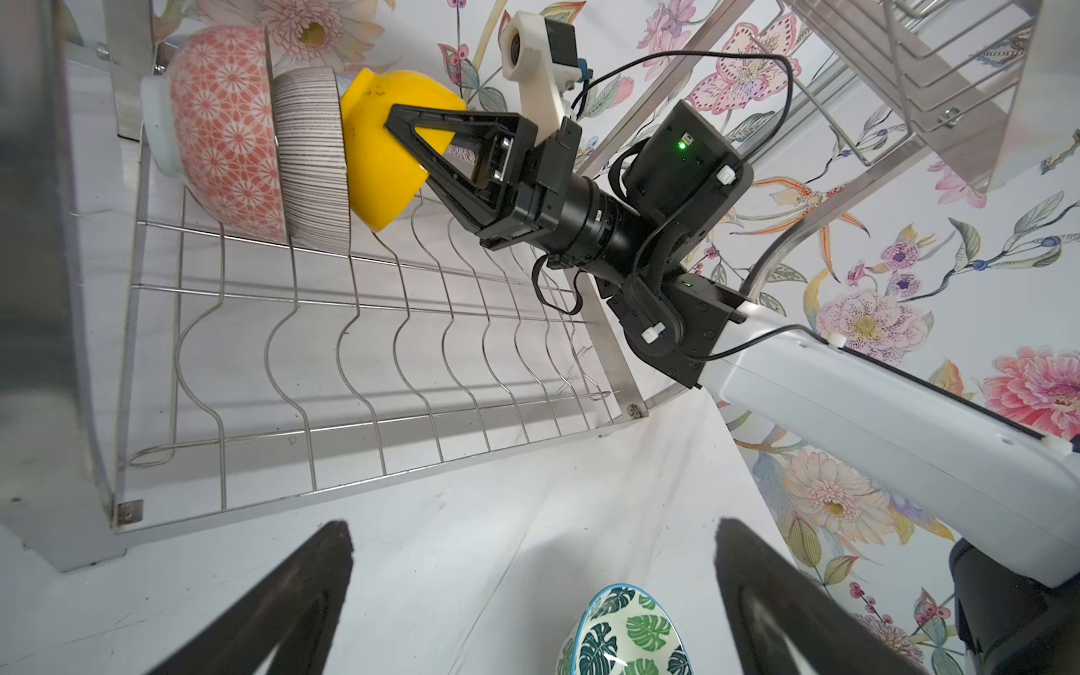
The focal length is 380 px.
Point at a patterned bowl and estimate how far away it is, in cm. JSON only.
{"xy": [219, 68], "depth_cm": 18.4}
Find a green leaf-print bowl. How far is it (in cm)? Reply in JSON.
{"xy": [624, 638], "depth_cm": 29.2}
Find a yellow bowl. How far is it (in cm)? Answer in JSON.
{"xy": [388, 176], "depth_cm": 22.8}
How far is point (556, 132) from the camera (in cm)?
22.5
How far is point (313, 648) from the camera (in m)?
0.081
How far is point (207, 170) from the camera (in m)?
0.193
